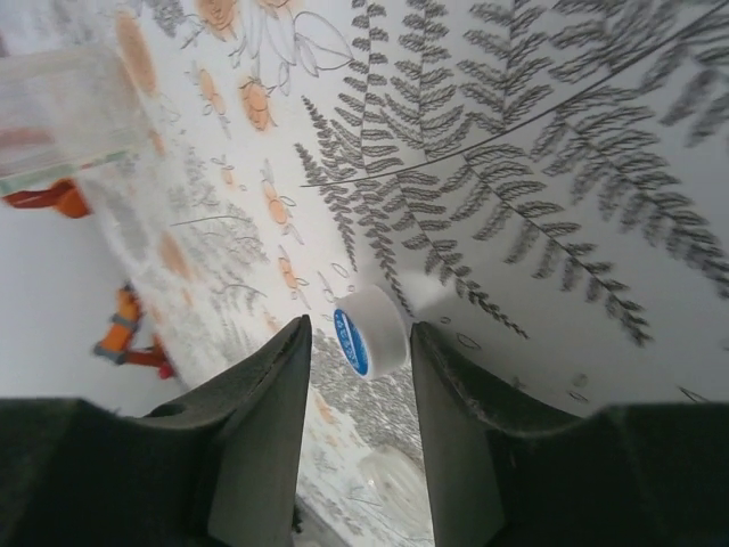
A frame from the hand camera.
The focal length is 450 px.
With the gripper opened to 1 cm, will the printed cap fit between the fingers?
Nope.

